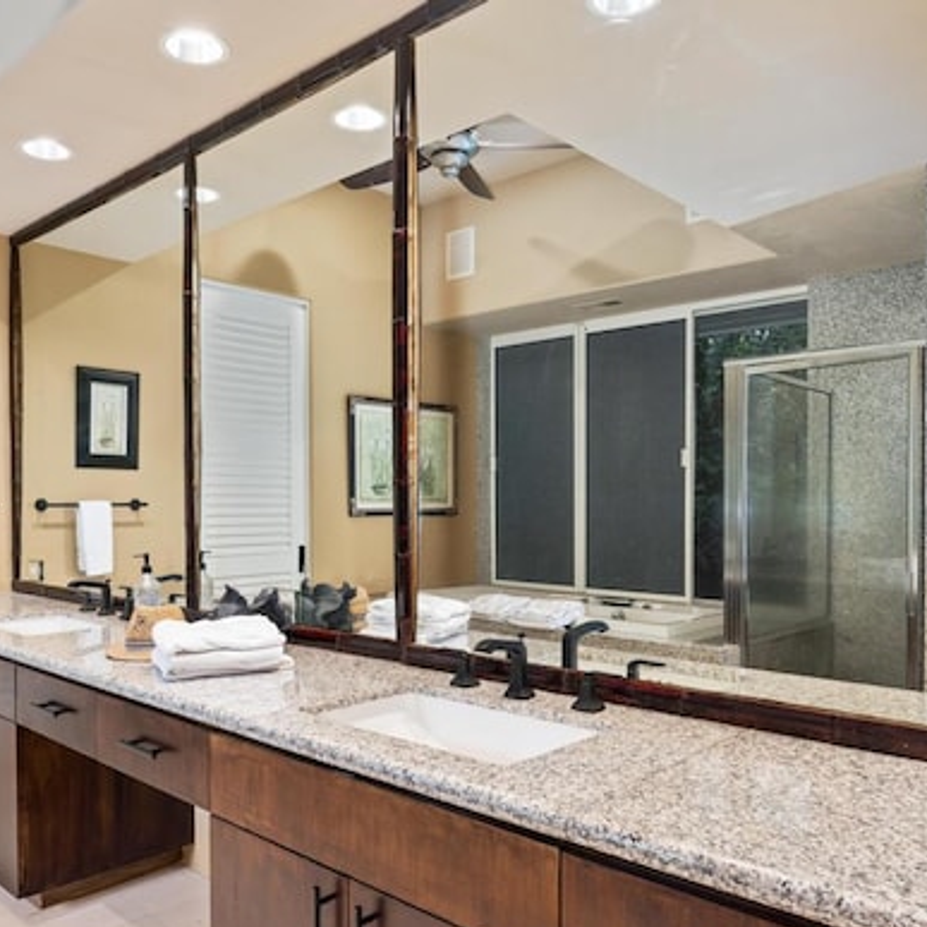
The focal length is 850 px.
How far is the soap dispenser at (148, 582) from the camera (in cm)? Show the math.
Opposite edges: (146, 552), (146, 606)
True size ≈ 18.4 cm
Apparent size = 606 - 552 = 54 px
Depth = focal length · true size / apparent size = 850 · 18.4 / 54 = 289.6 cm
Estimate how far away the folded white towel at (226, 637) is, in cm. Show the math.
Opposite edges: (152, 638), (281, 631)
True size ≈ 30.7 cm
Apparent size = √((281 - 152)² + (638 - 631)²) = 129 px
Depth = focal length · true size / apparent size = 850 · 30.7 / 129 = 202.3 cm
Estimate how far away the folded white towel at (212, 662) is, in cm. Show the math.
Opposite edges: (152, 665), (291, 662)
True size ≈ 32.6 cm
Apparent size = √((291 - 152)² + (665 - 662)²) = 139 px
Depth = focal length · true size / apparent size = 850 · 32.6 / 139 = 199.4 cm
